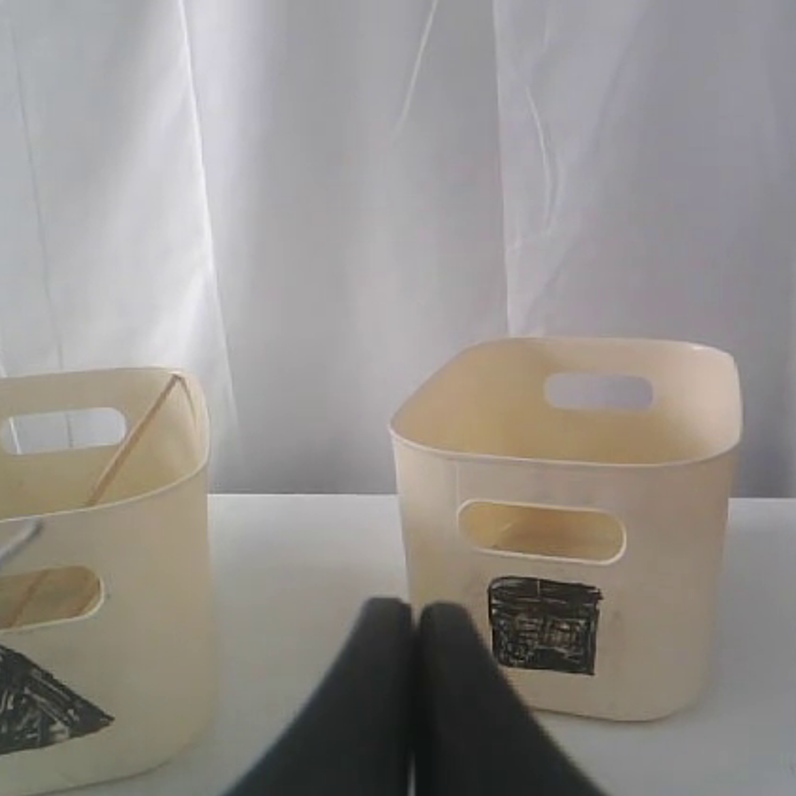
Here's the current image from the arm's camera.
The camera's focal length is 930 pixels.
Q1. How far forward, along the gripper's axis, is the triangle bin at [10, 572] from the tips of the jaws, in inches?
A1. 9.5 inches from the fingertips.

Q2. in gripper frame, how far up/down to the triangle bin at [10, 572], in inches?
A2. Move the gripper 4.9 inches down.

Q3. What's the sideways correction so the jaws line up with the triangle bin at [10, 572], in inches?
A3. Just about 6.4 inches left.

